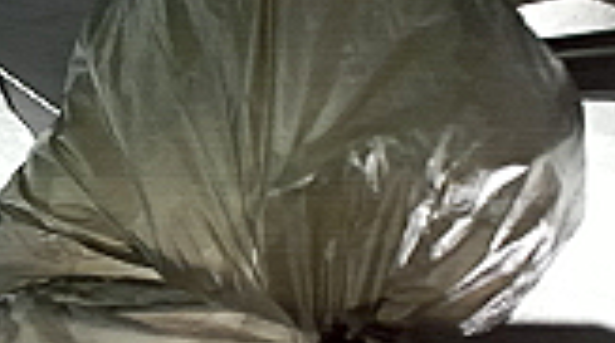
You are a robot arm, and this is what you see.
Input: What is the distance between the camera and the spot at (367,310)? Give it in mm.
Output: 139 mm
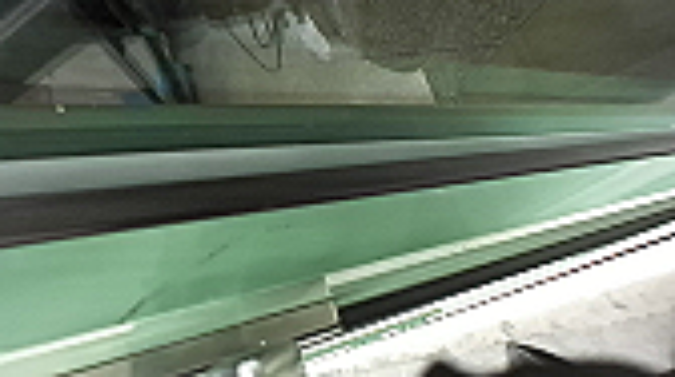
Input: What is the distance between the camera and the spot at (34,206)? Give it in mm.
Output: 157 mm
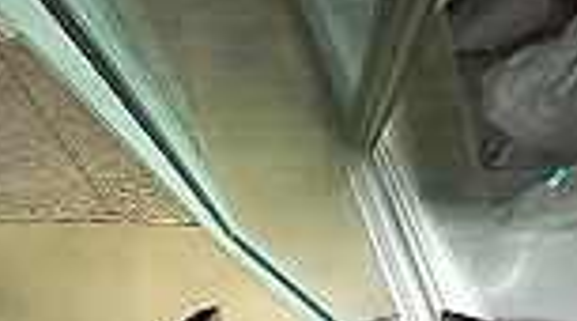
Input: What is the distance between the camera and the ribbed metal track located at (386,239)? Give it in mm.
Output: 1131 mm
